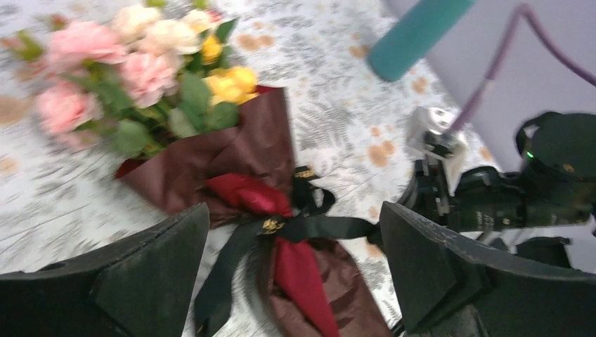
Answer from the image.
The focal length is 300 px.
Input: For the black ribbon at column 309, row 225, what's the left/right correction for the gripper? I need it in centimeters.
Output: 1.4 cm to the right
Input: After going 4 cm forward, am I still short of the black ribbon at column 309, row 225?
Output: yes
